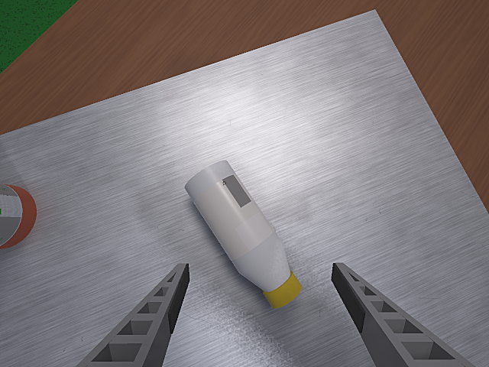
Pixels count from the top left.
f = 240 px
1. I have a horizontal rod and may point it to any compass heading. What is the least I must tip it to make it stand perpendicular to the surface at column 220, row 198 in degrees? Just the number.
87
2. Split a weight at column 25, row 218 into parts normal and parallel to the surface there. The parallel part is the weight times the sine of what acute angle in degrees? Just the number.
90
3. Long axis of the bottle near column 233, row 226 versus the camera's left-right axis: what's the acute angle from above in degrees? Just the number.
56
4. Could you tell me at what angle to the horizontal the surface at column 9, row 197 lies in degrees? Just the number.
90
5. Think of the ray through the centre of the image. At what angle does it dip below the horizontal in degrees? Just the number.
80
